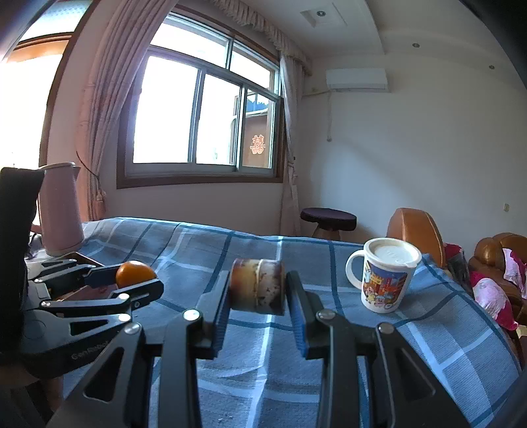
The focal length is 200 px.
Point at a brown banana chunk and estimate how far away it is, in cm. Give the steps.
Position in the image: (258, 286)
Edge pixels: (228, 285), (284, 287)
Span in pixels = sqrt((284 - 228)^2 + (287 - 285)^2) = 56 px
Real span ≈ 3.0 cm
Distance = focal length * real span / span in pixels = 200 * 3.0 / 56 = 10.7 cm
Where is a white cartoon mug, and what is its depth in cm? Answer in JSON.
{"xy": [384, 275], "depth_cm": 23.4}
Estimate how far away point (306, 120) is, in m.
2.415
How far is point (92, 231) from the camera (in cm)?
44.3
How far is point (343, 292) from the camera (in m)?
0.315
